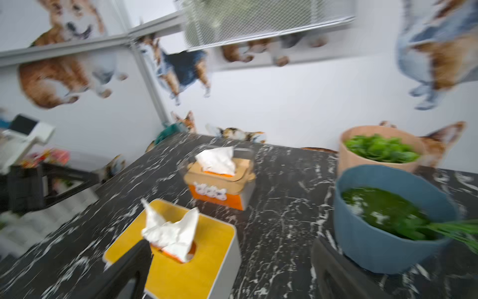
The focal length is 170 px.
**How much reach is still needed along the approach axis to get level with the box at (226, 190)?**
Approx. 24.9 cm.

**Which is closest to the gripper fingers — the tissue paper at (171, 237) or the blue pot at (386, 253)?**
The tissue paper.

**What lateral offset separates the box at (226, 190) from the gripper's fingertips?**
Left: 1.6 cm.

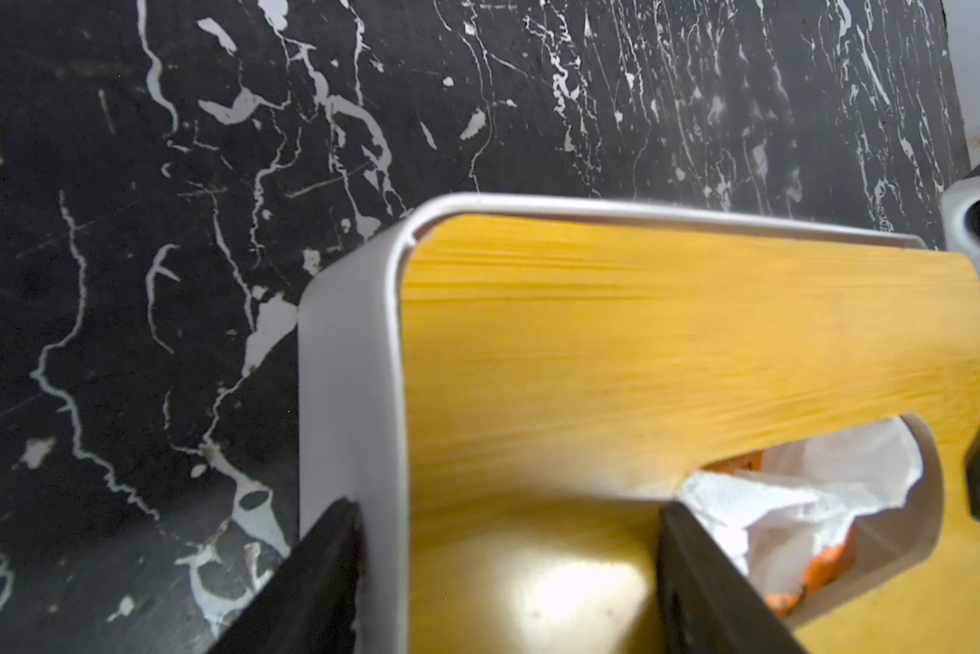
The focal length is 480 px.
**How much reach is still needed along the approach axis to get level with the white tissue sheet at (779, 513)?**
Approx. 0.8 cm.

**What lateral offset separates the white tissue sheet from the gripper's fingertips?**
Right: 6.0 cm.

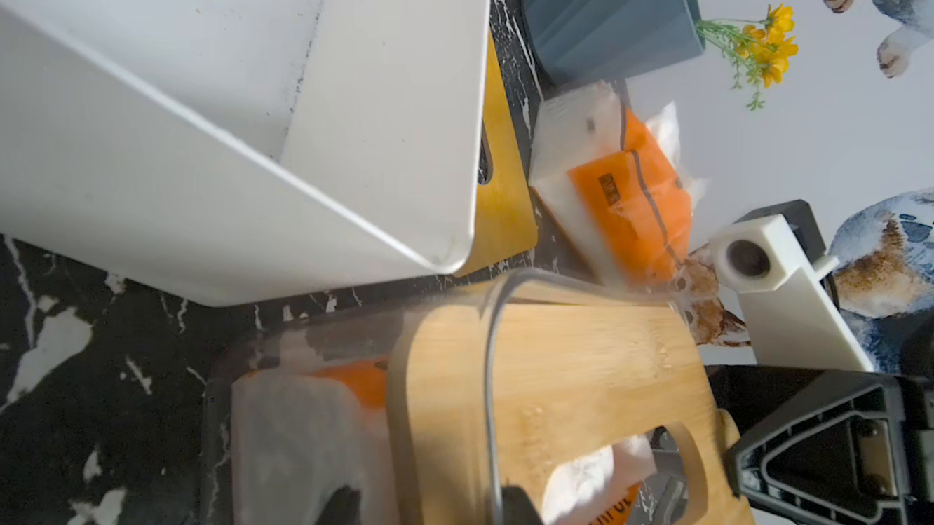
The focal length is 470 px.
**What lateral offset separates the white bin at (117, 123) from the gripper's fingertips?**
Left: 4.3 cm.

